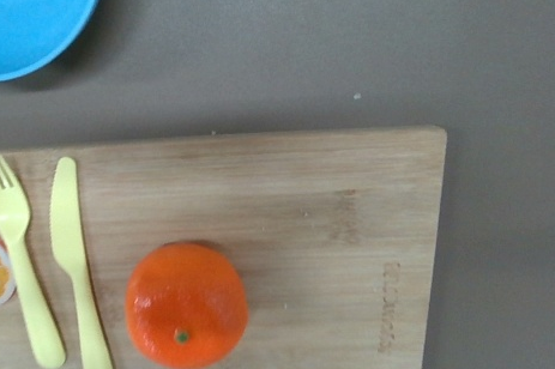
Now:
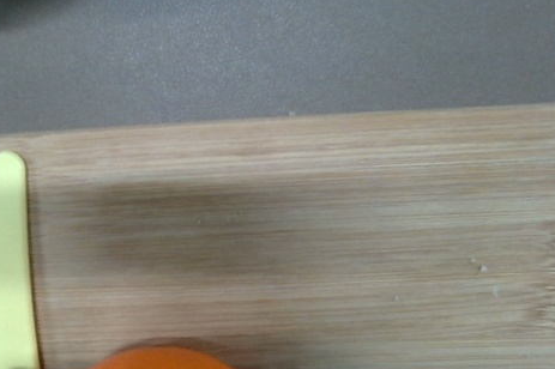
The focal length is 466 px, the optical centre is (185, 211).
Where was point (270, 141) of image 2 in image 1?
[197, 151]
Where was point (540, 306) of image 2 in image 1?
[335, 232]
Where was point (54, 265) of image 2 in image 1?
[92, 212]
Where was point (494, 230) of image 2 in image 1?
[311, 195]
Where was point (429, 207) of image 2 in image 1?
[278, 184]
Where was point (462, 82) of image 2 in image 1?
[301, 116]
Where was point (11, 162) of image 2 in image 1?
[68, 162]
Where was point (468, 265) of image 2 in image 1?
[299, 212]
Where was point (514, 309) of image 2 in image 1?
[323, 234]
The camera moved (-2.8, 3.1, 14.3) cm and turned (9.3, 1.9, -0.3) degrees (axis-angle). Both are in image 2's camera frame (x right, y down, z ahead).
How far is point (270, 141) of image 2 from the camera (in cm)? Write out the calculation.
Same point in image 1: (197, 151)
Lens distortion: small
Corrected for the turn = (197, 151) rotated by (-9.3, -1.9, 0.3) degrees = (182, 227)
Parallax in x = 182 - 270 = -88 px
Pixels from centre = 182 - 185 = -3 px
Depth = (focal length × move right - pixels from centre × move ahead) / parallax = (466 × (-2.8) - (-3) × 14.3) / (-88) = (-1304.8 - (-42.9)) / (-88) = -1261.9 / (-88) = 14.3 cm
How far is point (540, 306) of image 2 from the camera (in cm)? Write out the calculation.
Same point in image 1: (335, 232)
Lens distortion: small
Corrected for the turn = (335, 232) rotated by (-9.3, -1.9, 0.3) degrees = (321, 309)
Parallax in x = 321 - 540 = -219 px
Pixels from centre = 321 - 185 = 136 px
Depth = (focal length × move right - pixels from centre × move ahead) / parallax = (466 × (-2.8) - 136 × 14.3) / (-219) = (-1304.8 - 1944.8) / (-219) = -3249.6 / (-219) = 14.8 cm
